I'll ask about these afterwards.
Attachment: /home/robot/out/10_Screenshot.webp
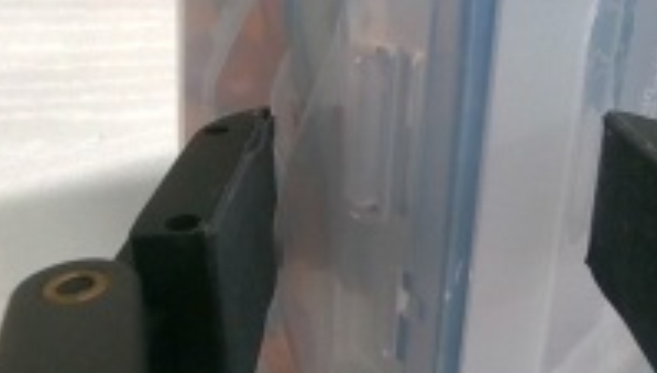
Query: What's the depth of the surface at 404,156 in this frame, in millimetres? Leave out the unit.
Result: 101
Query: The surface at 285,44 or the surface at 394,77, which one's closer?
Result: surface at 394,77
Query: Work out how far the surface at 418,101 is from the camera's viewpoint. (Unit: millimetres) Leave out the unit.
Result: 98
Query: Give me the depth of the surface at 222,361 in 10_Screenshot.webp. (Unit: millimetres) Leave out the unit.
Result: 82
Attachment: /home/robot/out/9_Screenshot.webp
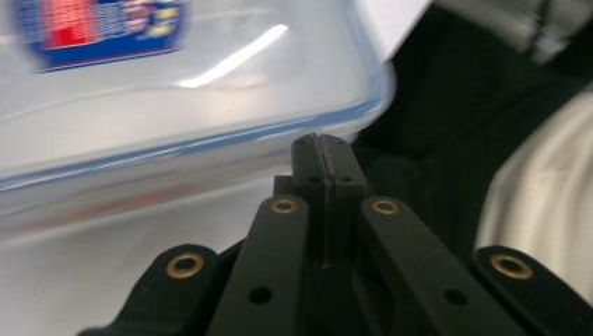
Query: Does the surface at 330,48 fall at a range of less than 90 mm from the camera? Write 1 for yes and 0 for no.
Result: 0
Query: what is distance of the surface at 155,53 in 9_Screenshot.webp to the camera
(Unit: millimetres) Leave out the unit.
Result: 183
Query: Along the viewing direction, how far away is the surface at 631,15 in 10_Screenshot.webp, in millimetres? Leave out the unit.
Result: 128
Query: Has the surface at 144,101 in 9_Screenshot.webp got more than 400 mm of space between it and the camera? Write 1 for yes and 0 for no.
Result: 0
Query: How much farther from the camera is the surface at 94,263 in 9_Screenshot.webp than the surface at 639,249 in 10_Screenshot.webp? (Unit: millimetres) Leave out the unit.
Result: 71
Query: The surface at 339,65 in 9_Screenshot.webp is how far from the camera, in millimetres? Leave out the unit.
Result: 201
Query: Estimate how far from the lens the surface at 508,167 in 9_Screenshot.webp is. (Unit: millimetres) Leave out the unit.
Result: 286
